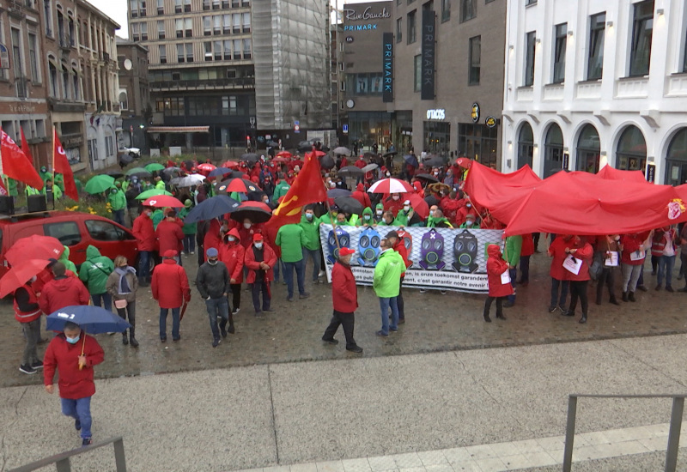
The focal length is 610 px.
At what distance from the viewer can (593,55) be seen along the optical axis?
20922 millimetres

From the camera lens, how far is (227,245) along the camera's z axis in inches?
423

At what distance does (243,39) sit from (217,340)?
6610cm

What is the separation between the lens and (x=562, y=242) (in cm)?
1038

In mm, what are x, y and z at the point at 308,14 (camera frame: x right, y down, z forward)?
(-3716, -23717, 65125)

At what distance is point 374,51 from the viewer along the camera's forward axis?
194 feet

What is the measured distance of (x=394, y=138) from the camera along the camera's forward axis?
188 ft

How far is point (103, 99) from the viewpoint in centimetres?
4766

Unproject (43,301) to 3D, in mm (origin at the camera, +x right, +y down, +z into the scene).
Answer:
(-4054, 887, 8234)

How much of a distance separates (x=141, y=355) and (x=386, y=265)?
13.0 feet

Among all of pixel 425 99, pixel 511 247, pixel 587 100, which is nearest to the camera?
pixel 511 247

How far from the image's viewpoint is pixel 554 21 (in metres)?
23.2

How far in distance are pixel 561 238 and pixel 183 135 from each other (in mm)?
67445

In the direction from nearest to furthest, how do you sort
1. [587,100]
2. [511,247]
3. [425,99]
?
1. [511,247]
2. [587,100]
3. [425,99]

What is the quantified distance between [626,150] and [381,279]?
43.5 feet

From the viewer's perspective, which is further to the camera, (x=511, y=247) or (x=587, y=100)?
(x=587, y=100)

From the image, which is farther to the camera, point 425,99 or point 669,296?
point 425,99

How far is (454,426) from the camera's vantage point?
699 cm

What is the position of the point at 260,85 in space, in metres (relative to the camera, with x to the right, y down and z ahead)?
(-8.45, -15.36, 62.12)

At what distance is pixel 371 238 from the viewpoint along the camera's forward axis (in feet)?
40.6

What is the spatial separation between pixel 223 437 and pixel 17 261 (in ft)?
11.7

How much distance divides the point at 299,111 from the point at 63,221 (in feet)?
180

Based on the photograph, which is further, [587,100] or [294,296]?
[587,100]
